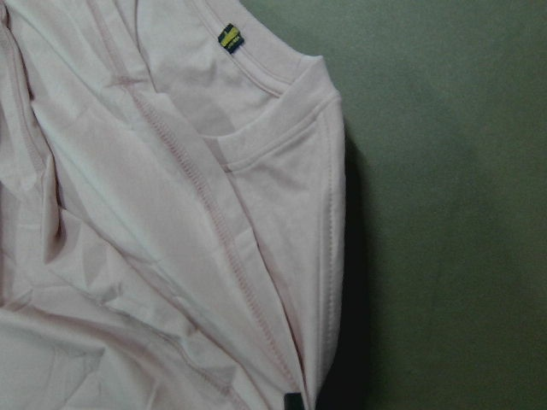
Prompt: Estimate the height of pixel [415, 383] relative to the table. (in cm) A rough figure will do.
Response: 0 centimetres.

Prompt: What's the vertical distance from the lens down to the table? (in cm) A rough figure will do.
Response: 20 centimetres.

